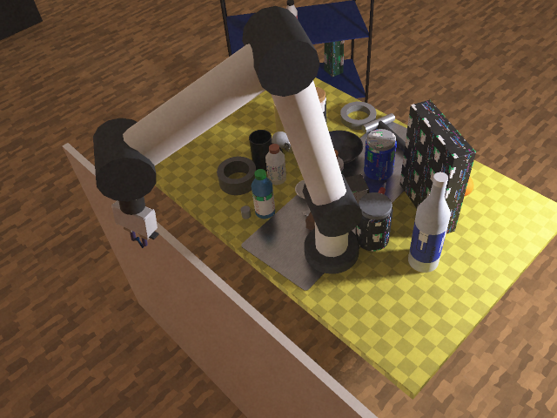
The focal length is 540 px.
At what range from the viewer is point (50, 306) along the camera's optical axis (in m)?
2.277

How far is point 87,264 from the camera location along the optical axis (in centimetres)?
241.0

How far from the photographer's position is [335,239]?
132.5 centimetres

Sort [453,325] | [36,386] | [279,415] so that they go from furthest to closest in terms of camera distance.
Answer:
[36,386]
[279,415]
[453,325]

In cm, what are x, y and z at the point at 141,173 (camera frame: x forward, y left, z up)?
(99.7, 25.1, 6.5)

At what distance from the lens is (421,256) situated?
1.327m

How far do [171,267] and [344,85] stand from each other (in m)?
1.501

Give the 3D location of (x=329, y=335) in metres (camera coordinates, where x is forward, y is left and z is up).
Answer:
(2.095, -0.196, -0.487)

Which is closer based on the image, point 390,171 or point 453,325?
point 453,325

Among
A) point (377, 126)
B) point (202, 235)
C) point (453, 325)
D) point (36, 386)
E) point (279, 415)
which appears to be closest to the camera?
point (453, 325)

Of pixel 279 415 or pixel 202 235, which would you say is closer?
pixel 279 415

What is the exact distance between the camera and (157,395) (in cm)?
198.3

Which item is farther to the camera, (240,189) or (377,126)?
(377,126)

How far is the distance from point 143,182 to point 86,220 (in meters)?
1.707

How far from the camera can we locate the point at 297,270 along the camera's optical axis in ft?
4.587

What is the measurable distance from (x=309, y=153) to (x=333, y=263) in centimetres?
37.1

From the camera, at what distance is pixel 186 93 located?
0.963m

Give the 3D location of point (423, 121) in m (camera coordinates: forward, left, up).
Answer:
(1.320, -0.351, 0.212)

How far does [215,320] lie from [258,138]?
553 millimetres

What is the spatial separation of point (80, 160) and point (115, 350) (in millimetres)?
891

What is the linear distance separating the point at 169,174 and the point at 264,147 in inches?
12.45

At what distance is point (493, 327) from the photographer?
206.8 centimetres

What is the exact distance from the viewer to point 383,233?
1368 millimetres
